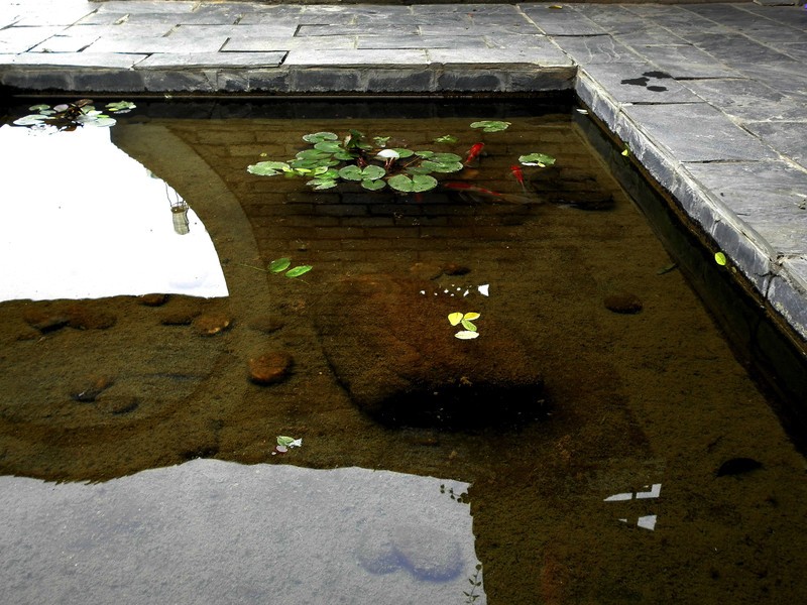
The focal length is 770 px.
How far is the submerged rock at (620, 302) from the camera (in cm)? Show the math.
Edges: (604, 304), (642, 304)
Actual size ≈ 13.0 cm
Size in pixels = 642 − 604 = 38 px
Depth = focal length × actual size / size in pixels = 770 × 13.0 / 38 = 263.4 cm
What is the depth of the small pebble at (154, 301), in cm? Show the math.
Edges: (138, 299), (168, 299)
Actual size ≈ 10.1 cm
Size in pixels = 168 − 138 = 30 px
Depth = focal length × actual size / size in pixels = 770 × 10.1 / 30 = 259.2 cm
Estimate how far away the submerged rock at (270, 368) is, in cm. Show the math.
Edges: (248, 367), (292, 367)
Actual size ≈ 13.2 cm
Size in pixels = 292 − 248 = 44 px
Depth = focal length × actual size / size in pixels = 770 × 13.2 / 44 = 231.0 cm
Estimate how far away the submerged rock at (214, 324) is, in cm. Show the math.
Edges: (192, 325), (231, 322)
Actual size ≈ 12.5 cm
Size in pixels = √((231 − 192)² + (325 − 322)²) = 39 px
Depth = focal length × actual size / size in pixels = 770 × 12.5 / 39 = 246.8 cm
